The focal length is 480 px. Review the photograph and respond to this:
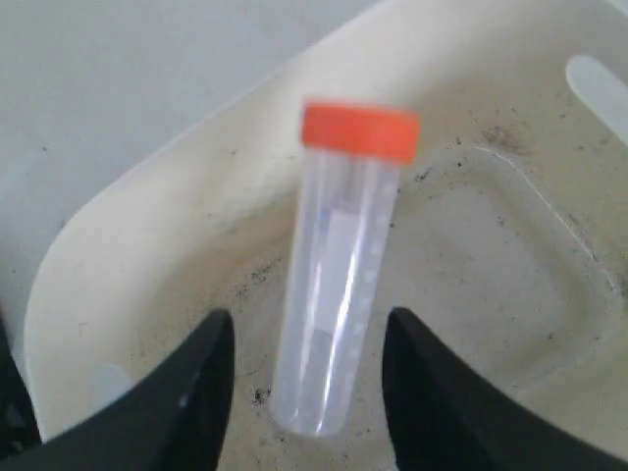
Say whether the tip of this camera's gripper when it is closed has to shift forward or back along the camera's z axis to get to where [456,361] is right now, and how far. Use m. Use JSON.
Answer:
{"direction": "back", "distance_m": 0.028}

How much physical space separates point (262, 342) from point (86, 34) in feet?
1.01

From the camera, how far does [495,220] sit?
0.29 meters

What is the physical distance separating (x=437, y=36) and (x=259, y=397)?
0.23 metres

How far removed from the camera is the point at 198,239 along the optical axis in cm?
25.6

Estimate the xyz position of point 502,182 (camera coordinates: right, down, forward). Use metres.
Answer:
(0.113, -0.020, 0.290)

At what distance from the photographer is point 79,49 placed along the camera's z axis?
41.6 centimetres

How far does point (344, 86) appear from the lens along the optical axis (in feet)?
0.71

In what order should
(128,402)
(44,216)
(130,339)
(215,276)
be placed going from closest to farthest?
(128,402), (130,339), (215,276), (44,216)

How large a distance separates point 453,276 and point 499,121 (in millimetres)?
92

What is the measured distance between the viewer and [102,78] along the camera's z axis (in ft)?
1.31

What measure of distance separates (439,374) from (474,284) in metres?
0.21

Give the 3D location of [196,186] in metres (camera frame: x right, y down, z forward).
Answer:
(-0.053, -0.013, 0.221)

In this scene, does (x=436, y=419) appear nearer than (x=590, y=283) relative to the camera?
Yes

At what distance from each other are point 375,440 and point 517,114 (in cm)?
19.5

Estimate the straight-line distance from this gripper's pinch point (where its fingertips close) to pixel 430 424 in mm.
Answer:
43

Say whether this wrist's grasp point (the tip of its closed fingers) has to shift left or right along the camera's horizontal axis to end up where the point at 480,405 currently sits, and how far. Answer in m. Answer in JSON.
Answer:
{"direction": "right", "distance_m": 0.027}

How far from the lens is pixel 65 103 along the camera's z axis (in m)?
0.41

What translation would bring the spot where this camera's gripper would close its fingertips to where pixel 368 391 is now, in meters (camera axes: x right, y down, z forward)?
(0.033, 0.070, 0.162)

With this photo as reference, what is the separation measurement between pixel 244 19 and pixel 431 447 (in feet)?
1.17

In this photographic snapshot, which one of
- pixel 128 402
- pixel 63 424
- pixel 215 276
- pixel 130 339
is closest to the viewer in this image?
pixel 128 402

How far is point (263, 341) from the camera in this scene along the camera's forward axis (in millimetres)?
306

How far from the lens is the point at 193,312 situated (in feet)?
0.97

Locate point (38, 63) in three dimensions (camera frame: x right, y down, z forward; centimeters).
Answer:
(-23.9, -13.4, 42.7)

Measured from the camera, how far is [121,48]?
0.40 metres

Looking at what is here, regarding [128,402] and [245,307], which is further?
[245,307]
